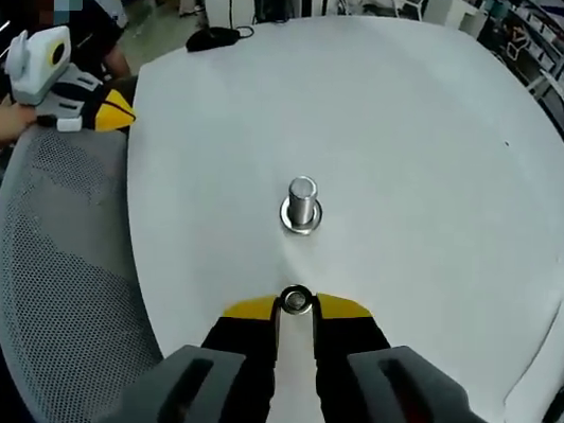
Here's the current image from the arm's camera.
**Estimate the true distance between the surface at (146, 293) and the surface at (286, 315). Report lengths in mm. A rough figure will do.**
approximately 140 mm

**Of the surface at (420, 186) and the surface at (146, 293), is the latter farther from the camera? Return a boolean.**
false

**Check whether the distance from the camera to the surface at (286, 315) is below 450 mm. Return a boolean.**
true

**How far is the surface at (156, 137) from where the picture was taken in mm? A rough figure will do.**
approximately 258 mm

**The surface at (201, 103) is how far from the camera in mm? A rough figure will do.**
approximately 277 mm

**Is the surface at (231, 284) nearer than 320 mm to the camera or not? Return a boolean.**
true

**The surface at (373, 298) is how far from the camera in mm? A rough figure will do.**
approximately 180 mm

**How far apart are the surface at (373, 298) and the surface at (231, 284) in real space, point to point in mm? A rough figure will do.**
approximately 128 mm

